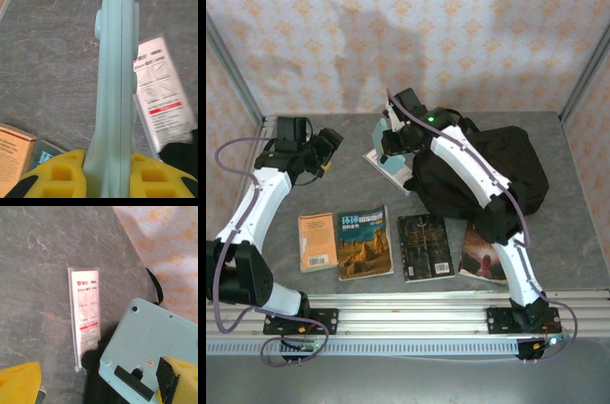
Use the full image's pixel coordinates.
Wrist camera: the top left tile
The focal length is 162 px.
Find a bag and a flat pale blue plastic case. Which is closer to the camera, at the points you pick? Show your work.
Bag: at (163, 103), depth ≈ 27.1 cm
Flat pale blue plastic case: at (114, 82), depth ≈ 6.0 cm
Comparison: 6.0 < 27.1
Answer: flat pale blue plastic case
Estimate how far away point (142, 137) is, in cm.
28.2
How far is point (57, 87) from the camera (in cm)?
34.6
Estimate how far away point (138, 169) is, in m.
0.069
